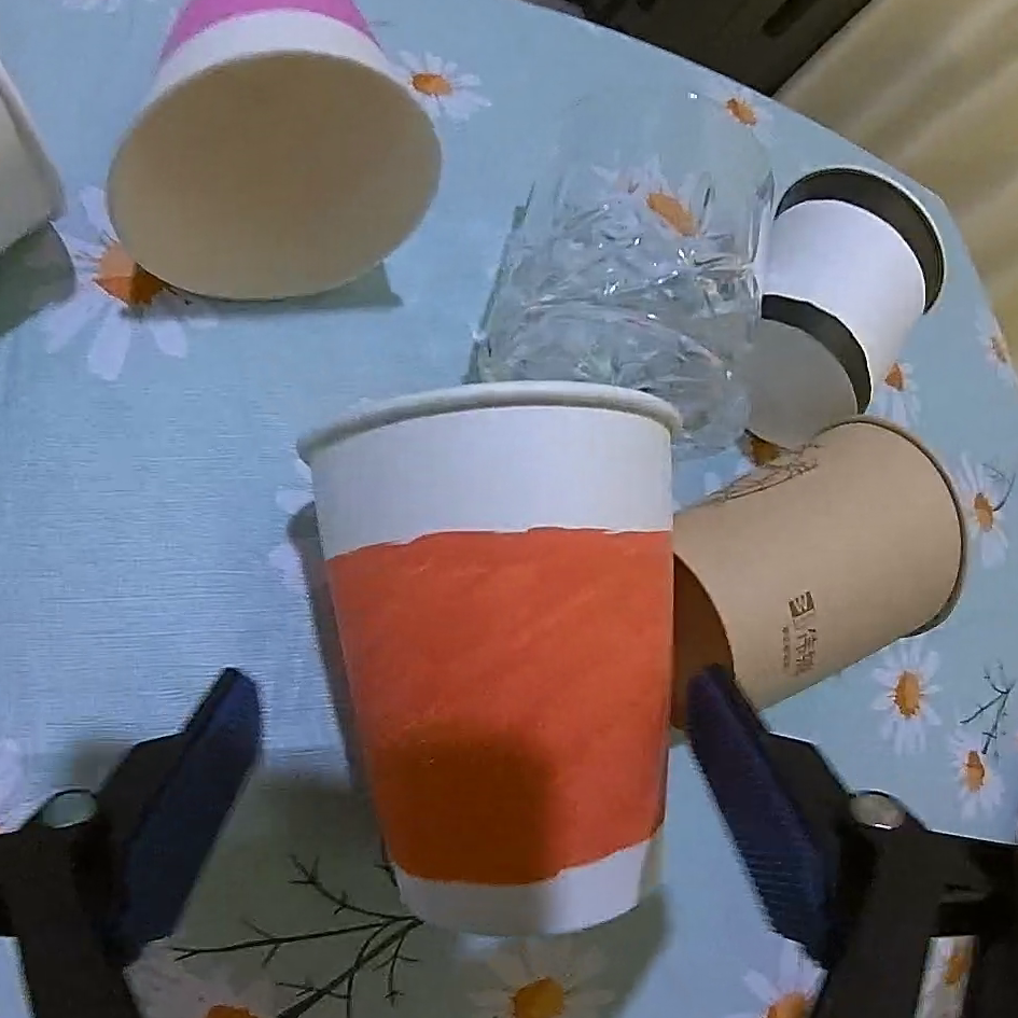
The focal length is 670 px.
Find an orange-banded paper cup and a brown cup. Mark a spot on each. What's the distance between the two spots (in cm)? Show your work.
Orange-banded paper cup: pixel (498, 544), depth: about 9.8 cm
Brown cup: pixel (833, 554), depth: about 13.5 cm
Gap across the image: about 7.7 cm
Depth gap = 13.5 - 9.8 = 3.7 cm
Straight-line distance = sqrt(gap across the image^2 + depth gap^2) = sqrt(7.7^2 + 3.7^2) = 8.5 cm
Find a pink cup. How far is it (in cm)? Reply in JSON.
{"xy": [276, 159], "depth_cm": 11.9}
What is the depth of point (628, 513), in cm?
10.4
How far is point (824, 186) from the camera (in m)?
0.19
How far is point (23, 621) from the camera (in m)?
0.12
